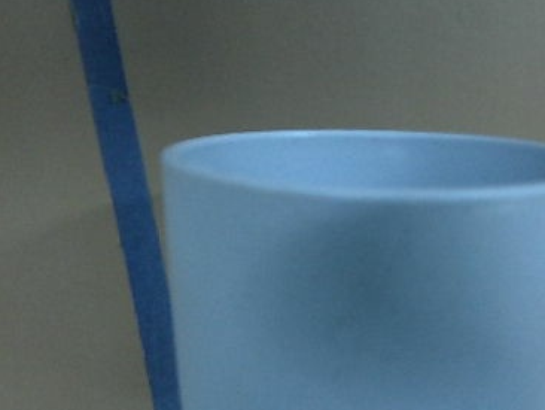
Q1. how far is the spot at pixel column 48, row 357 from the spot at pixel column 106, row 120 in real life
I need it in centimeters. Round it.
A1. ~7 cm

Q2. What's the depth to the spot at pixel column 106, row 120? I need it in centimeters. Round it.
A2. ~19 cm

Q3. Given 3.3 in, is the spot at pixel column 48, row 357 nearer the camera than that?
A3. No

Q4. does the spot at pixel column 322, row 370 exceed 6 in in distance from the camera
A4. No

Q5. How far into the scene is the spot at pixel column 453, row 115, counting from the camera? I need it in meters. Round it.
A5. ~0.20 m

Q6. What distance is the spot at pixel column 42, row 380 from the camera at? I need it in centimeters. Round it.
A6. ~19 cm

